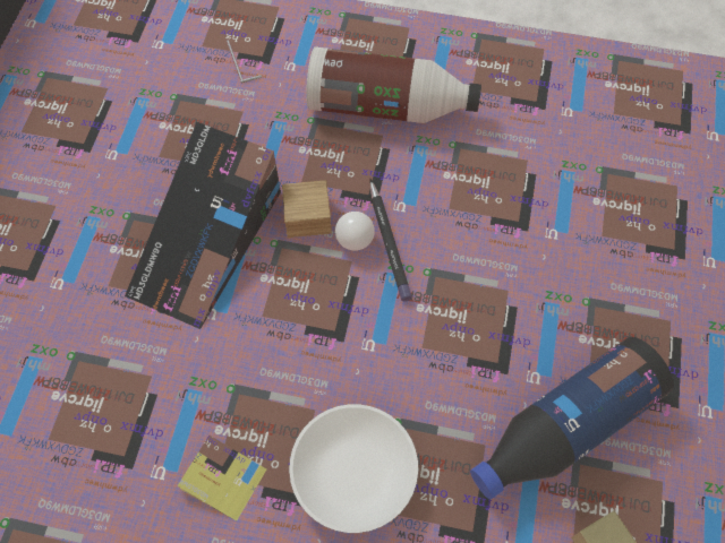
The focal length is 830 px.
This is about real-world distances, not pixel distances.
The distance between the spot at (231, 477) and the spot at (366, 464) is 12.2 cm.
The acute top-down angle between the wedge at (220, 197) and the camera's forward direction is 25°.
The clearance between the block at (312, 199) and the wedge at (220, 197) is 0.9 cm.
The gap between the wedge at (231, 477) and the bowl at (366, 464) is 3.4 cm.
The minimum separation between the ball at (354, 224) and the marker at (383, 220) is 1.0 cm.
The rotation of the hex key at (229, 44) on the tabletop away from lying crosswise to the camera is 71°.
